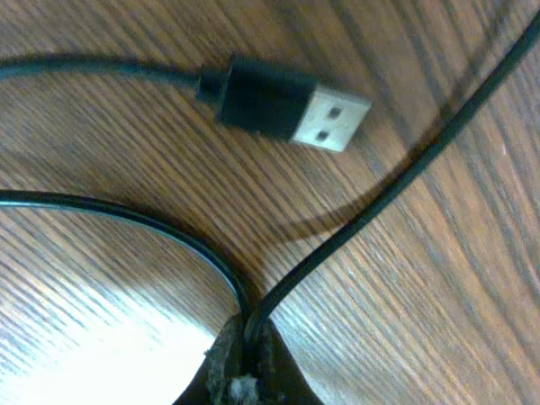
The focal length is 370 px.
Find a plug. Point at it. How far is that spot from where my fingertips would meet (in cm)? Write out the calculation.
Where the fingertips would meet: at (252, 335), depth ≈ 9.5 cm
Plug: at (270, 99), depth ≈ 7.6 cm
Ahead = object depth - fingertip depth = 7.6 - 9.5 = -1.9 cm
Right of the fingertips ≈ 0.4 cm
Down from the fingertips ≈ -5.6 cm
Total distance = √(ahead² + right² + down²) = √((-1.9)² + 0.4² + (-5.6)²) = 5.9 cm
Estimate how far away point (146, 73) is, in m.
0.074
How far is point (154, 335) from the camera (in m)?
0.094
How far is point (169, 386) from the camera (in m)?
0.100
